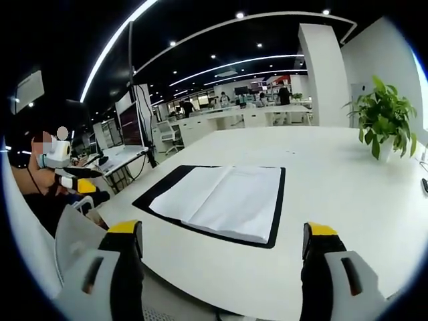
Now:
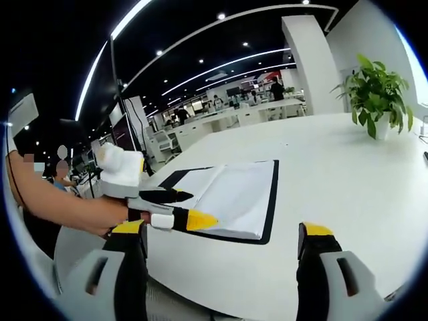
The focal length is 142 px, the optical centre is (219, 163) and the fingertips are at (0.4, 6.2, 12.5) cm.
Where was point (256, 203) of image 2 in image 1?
[263, 209]
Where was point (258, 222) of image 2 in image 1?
[265, 227]
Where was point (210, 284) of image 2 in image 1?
[216, 283]
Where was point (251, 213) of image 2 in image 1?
[258, 218]
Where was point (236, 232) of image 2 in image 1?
[243, 235]
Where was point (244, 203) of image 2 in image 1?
[252, 207]
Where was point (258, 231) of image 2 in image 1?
[265, 235]
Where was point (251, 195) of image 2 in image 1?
[258, 200]
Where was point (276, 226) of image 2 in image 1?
[282, 232]
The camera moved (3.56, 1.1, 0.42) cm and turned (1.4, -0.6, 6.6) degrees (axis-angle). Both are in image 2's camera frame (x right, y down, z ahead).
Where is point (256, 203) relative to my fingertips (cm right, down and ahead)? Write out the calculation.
Same point in image 1: (263, 209)
Lens distortion: too large to triangulate
Estimated depth ≈ 29.5 cm
Right of the camera ≈ 7.9 cm
Down from the camera ≈ 8.8 cm
From the fingertips = (right, down, depth) - fingertips = (7.9, 8.8, 29.5) - (0.4, 6.2, 12.5) = (7.5, 2.6, 17.0) cm
Between the fingers? no
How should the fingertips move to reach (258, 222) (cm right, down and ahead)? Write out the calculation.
Same point in image 1: (265, 227)
Lens distortion: too large to triangulate
Estimated depth ≈ 24.5 cm
Right of the camera ≈ 7.3 cm
Down from the camera ≈ 11.1 cm
From the fingertips = (right, down, depth) - fingertips = (7.3, 11.1, 24.5) - (0.4, 6.2, 12.5) = (6.9, 4.9, 12.0) cm
Between the fingers? no
